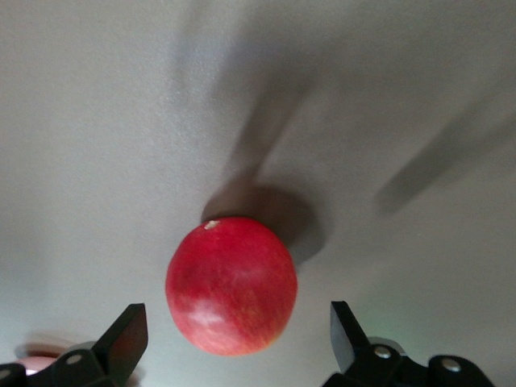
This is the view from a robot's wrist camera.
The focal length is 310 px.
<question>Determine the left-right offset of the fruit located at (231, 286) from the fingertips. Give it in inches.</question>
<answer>Left: 0.1 in.</answer>
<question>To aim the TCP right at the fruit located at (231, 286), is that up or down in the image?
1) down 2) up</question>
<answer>2)</answer>
